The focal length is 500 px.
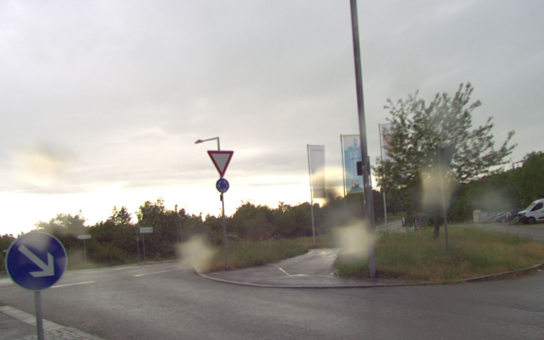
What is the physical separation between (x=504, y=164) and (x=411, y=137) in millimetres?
4338

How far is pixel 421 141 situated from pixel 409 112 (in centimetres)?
166

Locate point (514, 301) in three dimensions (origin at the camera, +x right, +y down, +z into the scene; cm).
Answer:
(382, 202, 797)

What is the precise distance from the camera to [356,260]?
12.6 metres

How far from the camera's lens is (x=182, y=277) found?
41.0 ft

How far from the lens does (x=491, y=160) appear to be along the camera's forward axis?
2195cm

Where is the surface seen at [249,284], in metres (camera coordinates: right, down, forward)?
(-0.49, 2.40, 10.65)

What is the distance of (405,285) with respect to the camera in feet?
31.5

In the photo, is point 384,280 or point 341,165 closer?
point 384,280

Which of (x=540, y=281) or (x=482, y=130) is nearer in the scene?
(x=540, y=281)

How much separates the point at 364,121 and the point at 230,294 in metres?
4.50

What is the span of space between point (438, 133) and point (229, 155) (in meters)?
13.5

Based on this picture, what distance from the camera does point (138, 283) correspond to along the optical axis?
38.6 feet

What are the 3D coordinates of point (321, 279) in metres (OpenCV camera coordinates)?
(1.06, 2.29, 10.63)

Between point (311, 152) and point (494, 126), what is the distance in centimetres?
1850

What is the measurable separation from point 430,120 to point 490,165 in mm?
3228

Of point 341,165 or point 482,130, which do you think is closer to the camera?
point 482,130

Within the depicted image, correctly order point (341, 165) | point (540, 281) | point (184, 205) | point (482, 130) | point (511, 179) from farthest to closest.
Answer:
1. point (184, 205)
2. point (511, 179)
3. point (341, 165)
4. point (482, 130)
5. point (540, 281)

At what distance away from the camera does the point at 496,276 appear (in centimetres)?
1038

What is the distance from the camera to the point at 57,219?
54.5 meters

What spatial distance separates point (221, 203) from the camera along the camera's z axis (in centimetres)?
3489

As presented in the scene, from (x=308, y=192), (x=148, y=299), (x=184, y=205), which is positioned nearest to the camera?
(x=148, y=299)

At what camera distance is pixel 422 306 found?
7672mm
